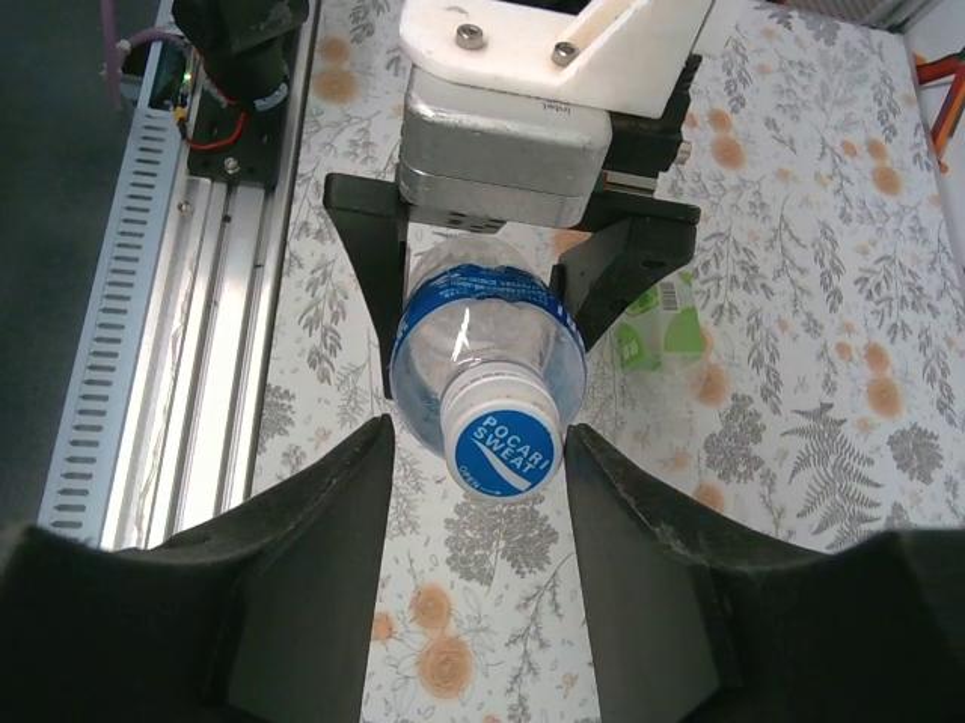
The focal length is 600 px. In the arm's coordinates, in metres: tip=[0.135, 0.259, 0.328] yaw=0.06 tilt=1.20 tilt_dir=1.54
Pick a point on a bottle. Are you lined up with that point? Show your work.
Bottle: at (487, 372)
Where the gripper would land, going straight down: (478, 435)
Error right in the image: about 0.001 m
Error up in the image: about 0.016 m
Image right, in the arm's axes = (cos(yaw), sin(yaw)) = (cos(0.06), sin(0.06)) = (0.998, 0.060)
Image up, in the arm's axes = (-sin(yaw), cos(yaw)) = (-0.060, 0.998)
Move = error right * image right + error up * image up = 0.001 * (0.998, 0.060) + 0.016 * (-0.060, 0.998) = (0.000, 0.016) m
Target = tip + move = (0.135, 0.259) + (0.000, 0.016) = (0.135, 0.275) m
Distance to move = sqrt(0.000^2 + 0.016^2) = 0.016 m
Lined up (within 0.02 m)? 0.016 < 0.02, so yes
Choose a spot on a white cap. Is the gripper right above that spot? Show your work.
White cap: at (501, 417)
Where the gripper would land, going straight down: (478, 435)
Error right in the image: about 0.003 m
Error up in the image: about 0.002 m
Image right, in the arm's axes = (cos(yaw), sin(yaw)) = (cos(0.06), sin(0.06)) = (0.998, 0.060)
Image up, in the arm's axes = (-sin(yaw), cos(yaw)) = (-0.060, 0.998)
Move = error right * image right + error up * image up = 0.003 * (0.998, 0.060) + 0.002 * (-0.060, 0.998) = (0.003, 0.002) m
Target = tip + move = (0.135, 0.259) + (0.003, 0.002) = (0.138, 0.261) m
Distance to move = sqrt(0.003^2 + 0.002^2) = 0.004 m
Lined up (within 0.02 m)? 0.004 < 0.02, so yes
